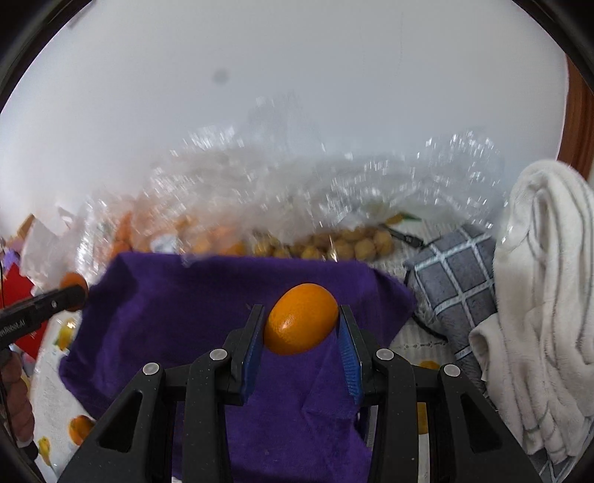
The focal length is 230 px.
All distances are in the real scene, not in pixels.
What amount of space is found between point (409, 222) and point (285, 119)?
198mm

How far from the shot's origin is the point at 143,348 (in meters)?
0.188

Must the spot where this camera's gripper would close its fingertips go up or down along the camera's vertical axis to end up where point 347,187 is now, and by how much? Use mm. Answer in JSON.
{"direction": "up", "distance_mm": 88}

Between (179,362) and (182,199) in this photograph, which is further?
(182,199)

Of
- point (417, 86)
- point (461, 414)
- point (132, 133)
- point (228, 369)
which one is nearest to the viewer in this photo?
point (461, 414)

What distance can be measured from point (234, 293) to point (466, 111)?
1.069 ft

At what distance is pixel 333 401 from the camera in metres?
0.137

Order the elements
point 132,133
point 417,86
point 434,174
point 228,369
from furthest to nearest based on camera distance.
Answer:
point 132,133
point 417,86
point 434,174
point 228,369

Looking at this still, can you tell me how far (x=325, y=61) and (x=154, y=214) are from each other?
275mm

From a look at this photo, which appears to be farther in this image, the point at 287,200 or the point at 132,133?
the point at 132,133

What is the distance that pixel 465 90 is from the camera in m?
0.159

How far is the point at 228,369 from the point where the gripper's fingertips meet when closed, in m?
0.064

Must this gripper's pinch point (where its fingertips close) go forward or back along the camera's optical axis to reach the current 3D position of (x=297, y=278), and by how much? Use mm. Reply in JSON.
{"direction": "forward", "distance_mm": 79}

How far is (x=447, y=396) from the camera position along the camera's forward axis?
0.165ft

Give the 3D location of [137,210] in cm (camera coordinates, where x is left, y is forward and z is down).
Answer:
(23.2, 26.0, -6.1)

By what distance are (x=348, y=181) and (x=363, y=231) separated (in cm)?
7.4

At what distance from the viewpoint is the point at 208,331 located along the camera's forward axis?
201 millimetres

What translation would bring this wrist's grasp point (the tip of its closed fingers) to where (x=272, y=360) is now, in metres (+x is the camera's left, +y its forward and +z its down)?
(0.025, 0.047, 0.054)

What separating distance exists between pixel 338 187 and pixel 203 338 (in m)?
0.183

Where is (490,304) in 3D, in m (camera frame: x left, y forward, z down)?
(-0.164, 0.145, 0.045)

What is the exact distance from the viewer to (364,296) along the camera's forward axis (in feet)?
0.577

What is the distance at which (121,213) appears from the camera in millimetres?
270

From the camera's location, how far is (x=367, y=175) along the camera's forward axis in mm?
164

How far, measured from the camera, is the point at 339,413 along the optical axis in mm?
128

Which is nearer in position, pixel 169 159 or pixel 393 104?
pixel 393 104

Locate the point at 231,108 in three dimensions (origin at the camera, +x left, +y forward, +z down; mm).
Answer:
(81, 219, -168)

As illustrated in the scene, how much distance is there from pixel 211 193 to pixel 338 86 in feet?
0.600
